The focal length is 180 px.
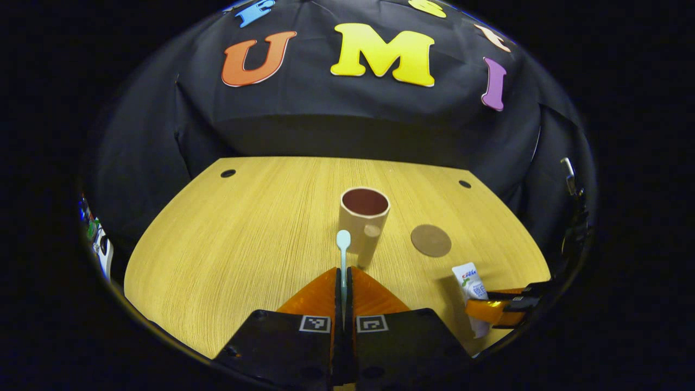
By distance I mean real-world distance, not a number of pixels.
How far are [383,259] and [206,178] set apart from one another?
57.6cm

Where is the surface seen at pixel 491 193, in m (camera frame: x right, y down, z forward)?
(0.558, -0.028, 0.494)

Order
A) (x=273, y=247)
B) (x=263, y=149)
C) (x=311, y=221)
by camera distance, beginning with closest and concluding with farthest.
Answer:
1. (x=273, y=247)
2. (x=311, y=221)
3. (x=263, y=149)

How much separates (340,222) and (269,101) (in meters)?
0.506

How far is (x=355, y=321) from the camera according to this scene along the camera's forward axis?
2.63 inches

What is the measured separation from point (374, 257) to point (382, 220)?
8.4 cm

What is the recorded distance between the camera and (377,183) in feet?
1.539

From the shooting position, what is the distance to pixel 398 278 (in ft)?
0.777

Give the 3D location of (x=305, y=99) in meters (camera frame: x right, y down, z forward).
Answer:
(-0.129, -0.361, 0.455)

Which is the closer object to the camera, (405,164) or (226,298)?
(226,298)

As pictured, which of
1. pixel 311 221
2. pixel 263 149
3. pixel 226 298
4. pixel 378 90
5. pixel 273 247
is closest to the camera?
pixel 226 298

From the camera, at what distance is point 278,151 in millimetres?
561

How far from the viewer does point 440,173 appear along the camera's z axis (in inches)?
22.13

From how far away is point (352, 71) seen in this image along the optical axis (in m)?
0.408

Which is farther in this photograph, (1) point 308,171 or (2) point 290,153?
(2) point 290,153

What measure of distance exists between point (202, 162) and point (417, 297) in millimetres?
869

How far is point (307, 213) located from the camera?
0.351 metres

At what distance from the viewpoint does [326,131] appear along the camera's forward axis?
52.5cm

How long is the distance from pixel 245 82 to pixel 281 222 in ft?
1.832

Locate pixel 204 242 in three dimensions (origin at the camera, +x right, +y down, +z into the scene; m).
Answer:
(-0.272, 0.094, 0.243)

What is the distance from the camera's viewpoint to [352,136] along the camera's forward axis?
540mm

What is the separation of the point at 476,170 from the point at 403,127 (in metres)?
0.434

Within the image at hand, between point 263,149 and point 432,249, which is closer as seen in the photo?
point 432,249
